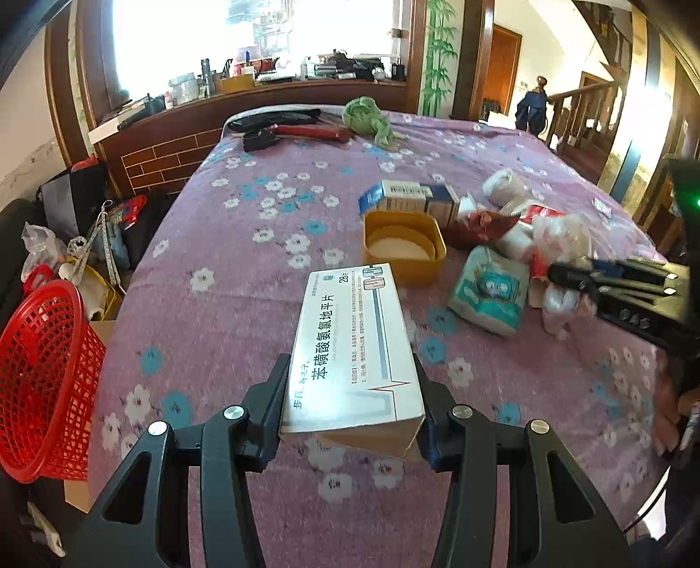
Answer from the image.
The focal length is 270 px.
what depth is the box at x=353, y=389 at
3.5 in
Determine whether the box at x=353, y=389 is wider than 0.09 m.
nope
